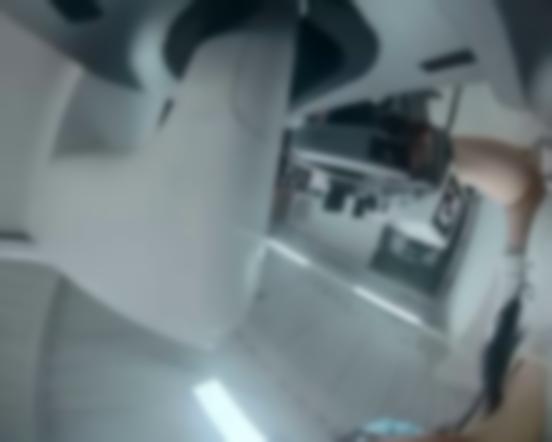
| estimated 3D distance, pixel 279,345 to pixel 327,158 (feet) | 8 |
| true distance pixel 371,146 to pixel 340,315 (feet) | 11 |
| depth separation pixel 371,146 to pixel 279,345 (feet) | 6 |
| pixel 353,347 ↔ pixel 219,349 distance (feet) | 6 |
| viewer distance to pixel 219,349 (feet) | 5 |
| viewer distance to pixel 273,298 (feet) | 9 |
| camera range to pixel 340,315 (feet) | 9 |
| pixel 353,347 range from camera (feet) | 7 |
